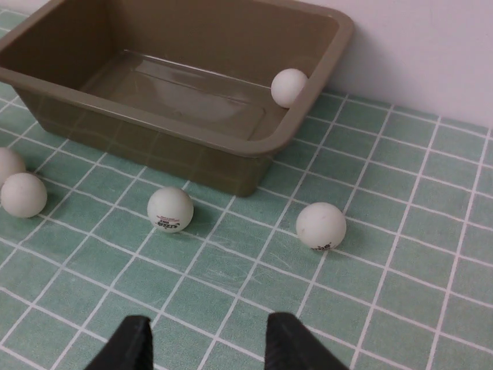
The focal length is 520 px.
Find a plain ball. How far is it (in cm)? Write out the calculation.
Position in the image: (23, 195)
Edge pixels: (0, 195), (46, 195)
Apparent size = 46 - 0 = 46 px
Actual size ≈ 4.0 cm
Depth = focal length × actual size / apparent size = 520 × 4.0 / 46 = 45.2 cm
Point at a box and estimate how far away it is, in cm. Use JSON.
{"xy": [139, 76], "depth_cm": 63.1}
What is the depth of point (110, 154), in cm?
54.2
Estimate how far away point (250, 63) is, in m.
0.59
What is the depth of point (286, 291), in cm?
42.0
